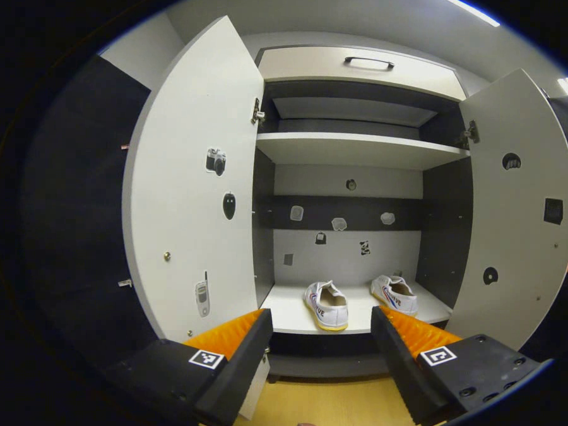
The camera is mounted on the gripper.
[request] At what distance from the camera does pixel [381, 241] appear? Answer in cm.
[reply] 59.1
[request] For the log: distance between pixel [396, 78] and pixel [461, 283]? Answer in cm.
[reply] 57.2
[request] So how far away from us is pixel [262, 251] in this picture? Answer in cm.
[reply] 51.8
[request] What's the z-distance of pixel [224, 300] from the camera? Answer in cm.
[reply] 24.5
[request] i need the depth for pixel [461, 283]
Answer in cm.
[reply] 30.4
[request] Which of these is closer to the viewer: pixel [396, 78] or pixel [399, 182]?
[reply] pixel [396, 78]
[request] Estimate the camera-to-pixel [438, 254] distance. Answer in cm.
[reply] 43.6
